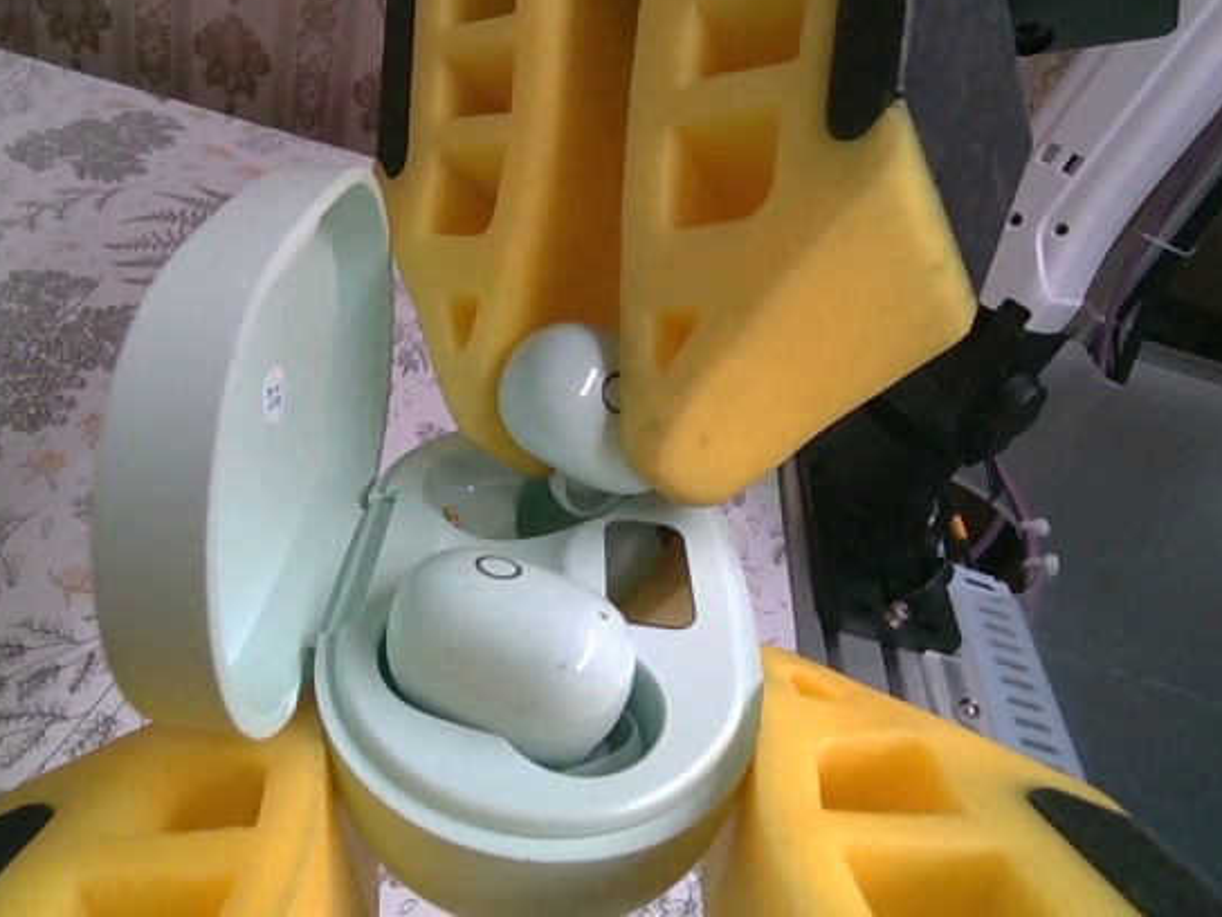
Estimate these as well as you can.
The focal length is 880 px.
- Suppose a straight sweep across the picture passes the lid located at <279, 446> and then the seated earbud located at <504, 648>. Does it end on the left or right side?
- right
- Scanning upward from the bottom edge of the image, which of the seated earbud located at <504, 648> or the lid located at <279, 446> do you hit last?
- the lid
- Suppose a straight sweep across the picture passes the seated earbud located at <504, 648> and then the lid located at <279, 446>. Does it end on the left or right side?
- left
